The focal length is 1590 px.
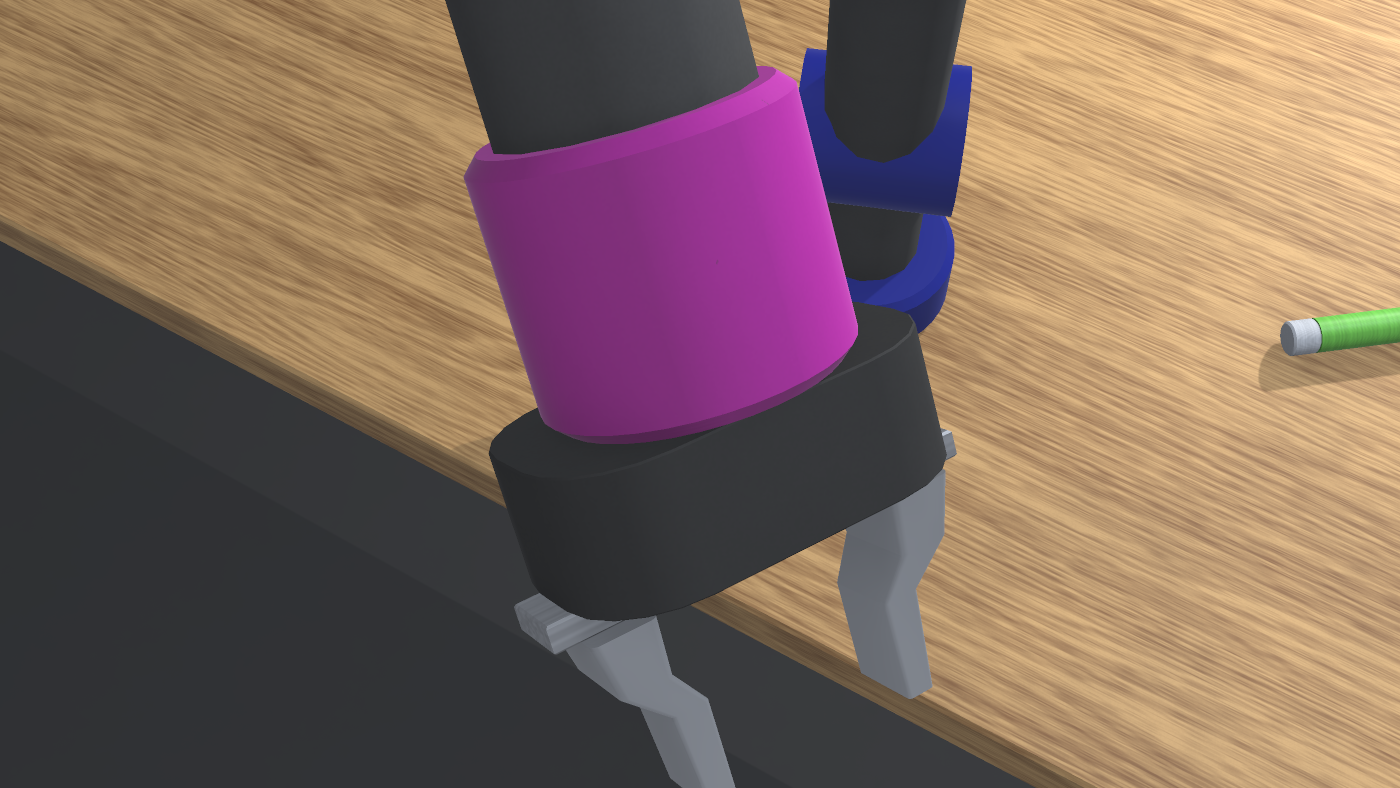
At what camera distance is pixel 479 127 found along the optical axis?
841mm

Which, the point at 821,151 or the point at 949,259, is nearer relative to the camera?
the point at 821,151

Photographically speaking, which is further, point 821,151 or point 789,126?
point 821,151

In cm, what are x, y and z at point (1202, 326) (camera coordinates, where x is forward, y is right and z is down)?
(77.1, 24.3, -3.3)

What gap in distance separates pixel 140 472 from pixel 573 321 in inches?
64.53

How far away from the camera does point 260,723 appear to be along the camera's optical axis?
1.64m

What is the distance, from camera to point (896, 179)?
0.67 meters

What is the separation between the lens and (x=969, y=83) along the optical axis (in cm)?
66.5

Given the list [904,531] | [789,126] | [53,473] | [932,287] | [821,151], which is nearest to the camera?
[789,126]

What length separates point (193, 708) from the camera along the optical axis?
1.65m

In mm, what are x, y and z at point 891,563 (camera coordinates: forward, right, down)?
(325, 39, 35)

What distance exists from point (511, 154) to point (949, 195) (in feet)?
1.38

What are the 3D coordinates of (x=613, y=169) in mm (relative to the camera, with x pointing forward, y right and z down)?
(261, -14, -37)

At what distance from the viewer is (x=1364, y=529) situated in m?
0.71

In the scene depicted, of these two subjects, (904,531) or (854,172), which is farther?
(854,172)

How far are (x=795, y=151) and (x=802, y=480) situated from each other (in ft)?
0.19

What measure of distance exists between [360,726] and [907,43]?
4.038ft

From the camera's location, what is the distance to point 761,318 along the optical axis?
27.3cm

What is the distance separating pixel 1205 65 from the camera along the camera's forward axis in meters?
0.86

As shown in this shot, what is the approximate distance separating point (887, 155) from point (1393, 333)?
276 mm

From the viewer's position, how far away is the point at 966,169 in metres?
0.82

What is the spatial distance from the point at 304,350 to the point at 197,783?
0.98 meters

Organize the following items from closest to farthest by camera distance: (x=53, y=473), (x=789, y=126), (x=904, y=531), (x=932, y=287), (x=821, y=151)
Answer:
(x=789, y=126)
(x=904, y=531)
(x=821, y=151)
(x=932, y=287)
(x=53, y=473)
